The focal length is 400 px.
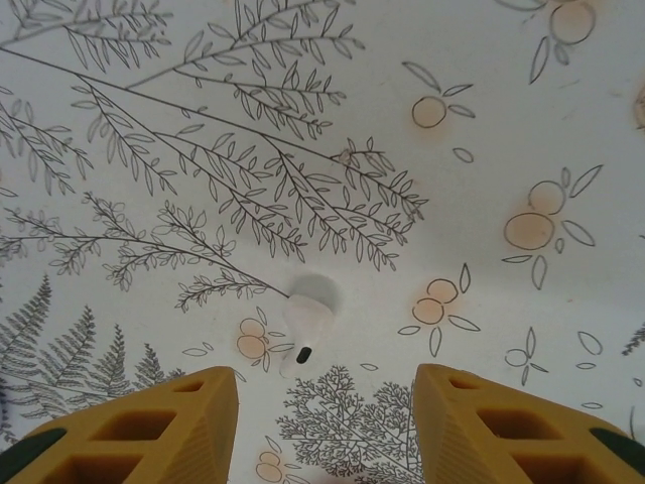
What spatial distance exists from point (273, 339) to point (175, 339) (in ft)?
0.121

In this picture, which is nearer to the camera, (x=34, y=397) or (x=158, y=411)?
(x=158, y=411)

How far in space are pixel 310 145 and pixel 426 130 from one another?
0.104ft

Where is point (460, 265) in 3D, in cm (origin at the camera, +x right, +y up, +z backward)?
(4.0, -0.7, -11.6)

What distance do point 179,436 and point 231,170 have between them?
76 millimetres

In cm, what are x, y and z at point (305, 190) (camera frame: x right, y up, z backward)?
(-0.5, 1.5, -11.6)

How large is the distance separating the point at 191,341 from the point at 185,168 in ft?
0.204

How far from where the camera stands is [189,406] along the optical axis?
0.072m

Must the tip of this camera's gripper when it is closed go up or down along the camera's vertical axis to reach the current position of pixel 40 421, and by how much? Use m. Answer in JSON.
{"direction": "down", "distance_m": 0.044}

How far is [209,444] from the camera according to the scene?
74 millimetres

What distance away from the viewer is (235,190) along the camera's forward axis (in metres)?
0.119

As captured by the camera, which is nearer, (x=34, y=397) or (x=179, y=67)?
(x=179, y=67)

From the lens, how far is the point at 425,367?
0.289ft

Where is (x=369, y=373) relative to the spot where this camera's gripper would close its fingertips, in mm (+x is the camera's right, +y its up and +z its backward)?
(15, -11, -41)

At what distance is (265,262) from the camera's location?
0.126 m

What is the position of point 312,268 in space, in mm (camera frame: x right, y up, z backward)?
(-3, -9, -124)

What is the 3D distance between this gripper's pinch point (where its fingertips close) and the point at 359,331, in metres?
0.038

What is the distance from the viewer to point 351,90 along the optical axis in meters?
0.105

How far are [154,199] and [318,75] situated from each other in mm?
64

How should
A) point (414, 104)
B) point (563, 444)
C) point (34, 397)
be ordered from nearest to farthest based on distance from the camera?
point (563, 444) → point (414, 104) → point (34, 397)

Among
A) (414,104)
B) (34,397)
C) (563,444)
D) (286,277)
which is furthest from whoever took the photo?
(34,397)

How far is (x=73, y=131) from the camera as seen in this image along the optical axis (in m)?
0.121

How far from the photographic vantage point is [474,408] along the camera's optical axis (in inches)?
2.78

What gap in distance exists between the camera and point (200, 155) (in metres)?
0.117

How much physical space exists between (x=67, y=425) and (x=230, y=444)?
3.5cm

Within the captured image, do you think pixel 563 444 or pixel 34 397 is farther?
pixel 34 397

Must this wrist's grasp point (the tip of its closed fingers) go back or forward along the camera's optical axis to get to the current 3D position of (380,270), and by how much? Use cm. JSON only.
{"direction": "forward", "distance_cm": 2.7}
